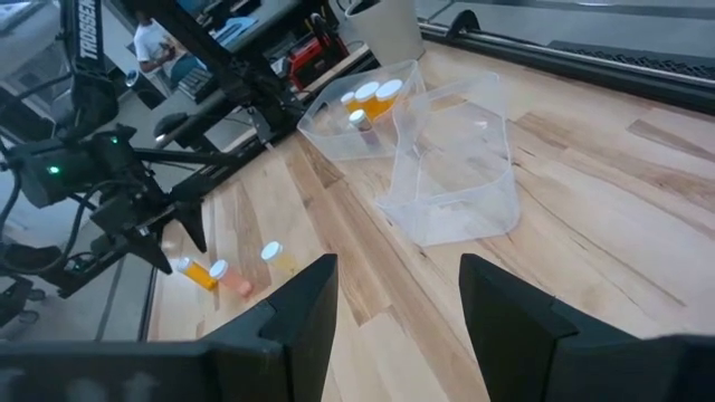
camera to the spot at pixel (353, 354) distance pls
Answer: roughly 364 mm
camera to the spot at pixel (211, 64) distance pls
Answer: roughly 678 mm
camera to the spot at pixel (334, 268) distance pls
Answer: roughly 96 mm
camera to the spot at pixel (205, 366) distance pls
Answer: roughly 38 mm
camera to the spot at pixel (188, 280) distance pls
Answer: roughly 622 mm
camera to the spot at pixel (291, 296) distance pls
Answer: roughly 76 mm
